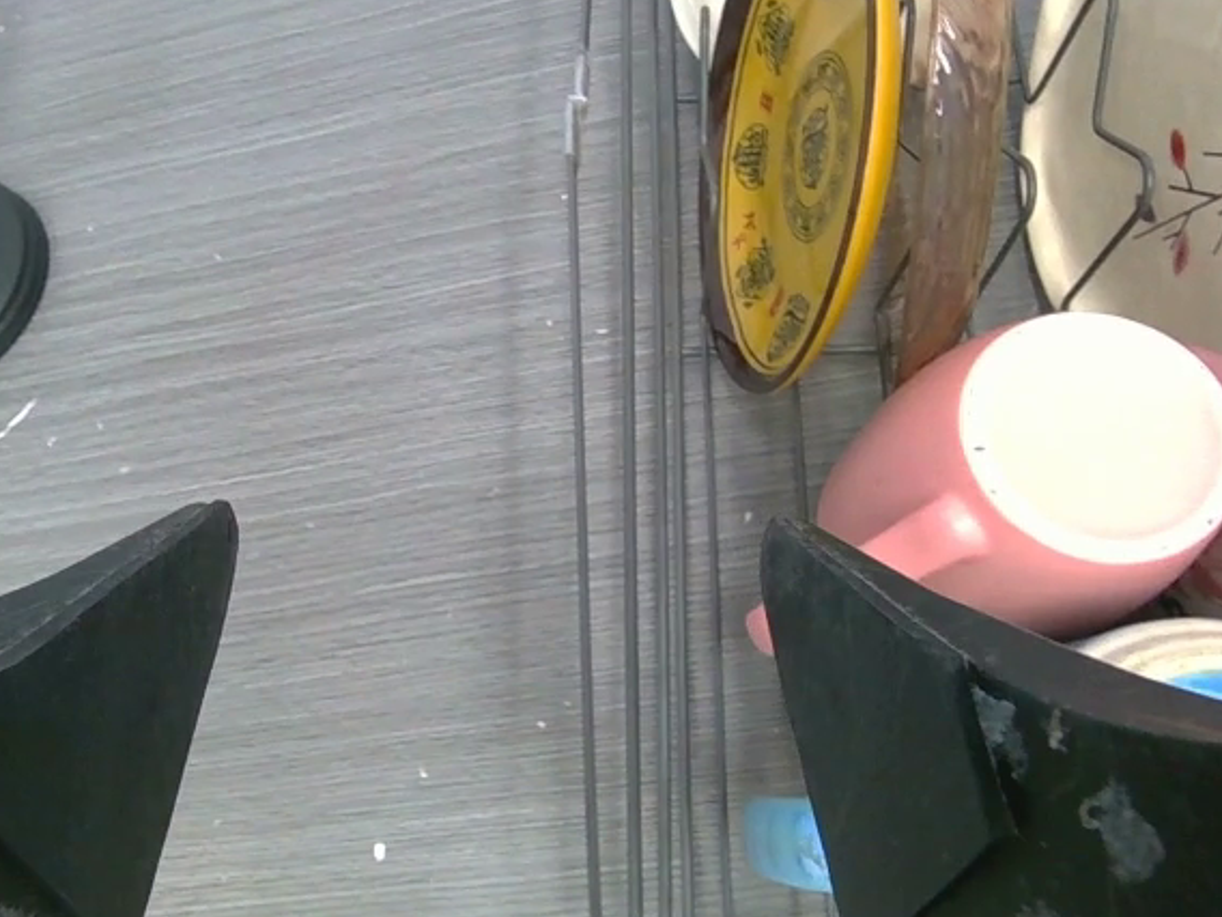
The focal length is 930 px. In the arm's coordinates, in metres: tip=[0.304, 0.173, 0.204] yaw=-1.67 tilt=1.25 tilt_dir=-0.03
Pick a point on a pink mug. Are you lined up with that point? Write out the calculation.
Pink mug: pixel (1031, 483)
Where the gripper would land if it went straight down: (616, 671)
Offset right in the picture ≈ 0.103 m
Offset up in the picture ≈ 0.023 m
Picture right, in the arm's axes = (cos(yaw), sin(yaw)) = (cos(-1.67), sin(-1.67)) = (-0.099, -0.995)
Picture up, in the arm's axes = (-sin(yaw), cos(yaw)) = (0.995, -0.099)
Move = offset right × picture right + offset up × picture up = 0.103 × (-0.099, -0.995) + 0.023 × (0.995, -0.099) = (0.013, -0.105) m
Goal = tip + move = (0.304, 0.173) + (0.013, -0.105) = (0.317, 0.068) m
Distance to move = √(0.013² + (-0.105)²) = 0.106 m
Lined up (within 0.02 m)? 0.106 ≥ 0.02, so no
